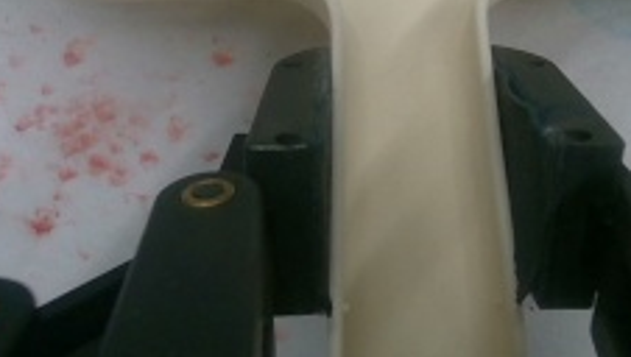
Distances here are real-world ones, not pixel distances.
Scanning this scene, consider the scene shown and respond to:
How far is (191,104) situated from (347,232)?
55mm

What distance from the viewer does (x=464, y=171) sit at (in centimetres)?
9.6

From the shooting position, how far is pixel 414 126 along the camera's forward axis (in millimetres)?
99

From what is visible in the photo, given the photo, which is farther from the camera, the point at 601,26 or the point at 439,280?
the point at 601,26

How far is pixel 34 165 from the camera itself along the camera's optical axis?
0.444ft

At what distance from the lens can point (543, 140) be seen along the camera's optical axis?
7.4 cm

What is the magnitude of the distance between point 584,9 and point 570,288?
0.076m

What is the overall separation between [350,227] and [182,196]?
3.2 cm

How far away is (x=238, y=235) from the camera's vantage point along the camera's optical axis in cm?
6.5

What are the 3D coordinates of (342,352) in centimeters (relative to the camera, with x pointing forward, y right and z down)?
(8.9, 0.4, 2.5)

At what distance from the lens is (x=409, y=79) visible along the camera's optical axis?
102mm

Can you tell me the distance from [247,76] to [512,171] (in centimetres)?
6.7

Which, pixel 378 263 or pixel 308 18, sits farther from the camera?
pixel 308 18

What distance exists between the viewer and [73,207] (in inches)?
5.24

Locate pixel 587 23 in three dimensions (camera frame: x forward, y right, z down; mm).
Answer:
(125, 59, -34)

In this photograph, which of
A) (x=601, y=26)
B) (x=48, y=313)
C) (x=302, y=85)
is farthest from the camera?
(x=601, y=26)

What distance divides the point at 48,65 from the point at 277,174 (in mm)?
86

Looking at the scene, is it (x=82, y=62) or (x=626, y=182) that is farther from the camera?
(x=82, y=62)

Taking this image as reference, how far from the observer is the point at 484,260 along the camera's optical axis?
0.300 ft

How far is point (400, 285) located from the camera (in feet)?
0.303

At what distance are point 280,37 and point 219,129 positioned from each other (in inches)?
0.94

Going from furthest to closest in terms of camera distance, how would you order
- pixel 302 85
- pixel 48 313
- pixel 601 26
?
pixel 601 26, pixel 302 85, pixel 48 313

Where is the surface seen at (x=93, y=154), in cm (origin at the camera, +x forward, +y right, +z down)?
(13.4, -4.7, -0.5)
